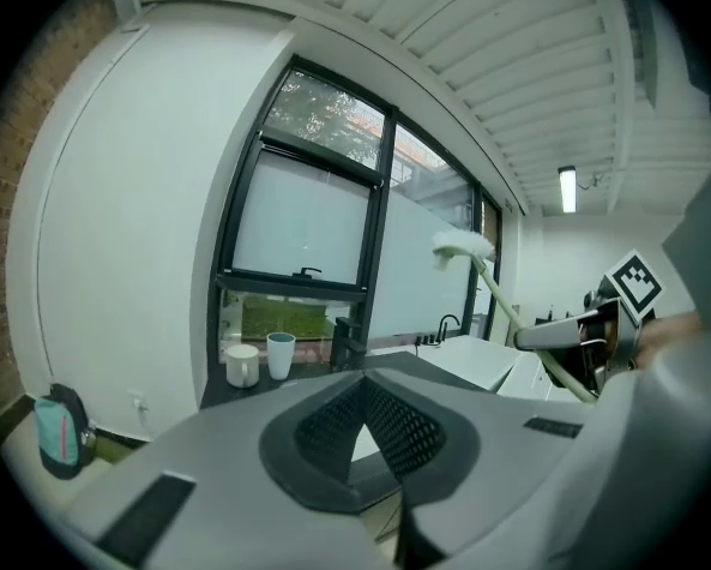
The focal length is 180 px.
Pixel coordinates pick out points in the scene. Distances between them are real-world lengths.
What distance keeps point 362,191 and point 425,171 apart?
0.98m

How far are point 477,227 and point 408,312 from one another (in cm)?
189.7

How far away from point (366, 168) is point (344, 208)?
38.7 cm

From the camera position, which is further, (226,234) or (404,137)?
(404,137)

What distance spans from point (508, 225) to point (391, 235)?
2.98 metres

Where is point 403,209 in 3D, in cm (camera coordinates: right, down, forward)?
(46.2, -73.7, 164.0)

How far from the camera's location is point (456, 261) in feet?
7.20

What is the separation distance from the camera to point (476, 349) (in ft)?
5.61

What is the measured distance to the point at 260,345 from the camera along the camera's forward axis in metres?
1.14

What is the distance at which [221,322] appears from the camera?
99.5 centimetres

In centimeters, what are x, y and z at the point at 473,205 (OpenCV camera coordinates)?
(185.7, -125.7, 239.9)

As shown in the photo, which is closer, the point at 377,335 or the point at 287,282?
the point at 287,282

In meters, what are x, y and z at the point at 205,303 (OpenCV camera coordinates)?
(-0.851, 0.108, 0.874)

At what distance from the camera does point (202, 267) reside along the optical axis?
77.6 cm

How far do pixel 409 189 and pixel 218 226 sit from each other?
5.517ft

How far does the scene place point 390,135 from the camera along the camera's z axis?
140.1cm

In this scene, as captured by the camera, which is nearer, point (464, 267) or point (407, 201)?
point (407, 201)

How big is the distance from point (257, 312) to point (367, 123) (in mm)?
1853

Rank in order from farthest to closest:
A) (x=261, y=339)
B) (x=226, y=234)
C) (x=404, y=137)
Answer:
(x=404, y=137) → (x=261, y=339) → (x=226, y=234)

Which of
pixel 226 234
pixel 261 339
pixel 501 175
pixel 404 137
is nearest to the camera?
pixel 226 234

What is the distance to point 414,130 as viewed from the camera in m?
1.62

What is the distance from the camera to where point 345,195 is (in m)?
1.33

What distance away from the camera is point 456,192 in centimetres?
212.7
